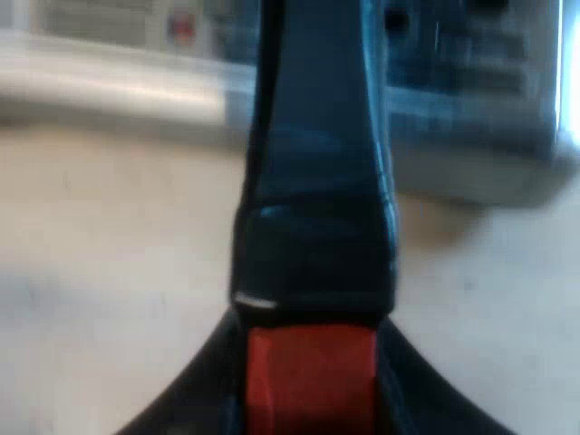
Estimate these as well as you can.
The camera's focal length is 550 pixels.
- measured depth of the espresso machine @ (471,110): 20.8 centimeters
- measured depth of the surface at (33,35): 20.6 centimeters
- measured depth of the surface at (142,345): 23.5 centimeters
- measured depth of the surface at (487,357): 24.3 centimeters
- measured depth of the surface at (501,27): 21.9 centimeters
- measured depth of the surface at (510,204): 24.1 centimeters
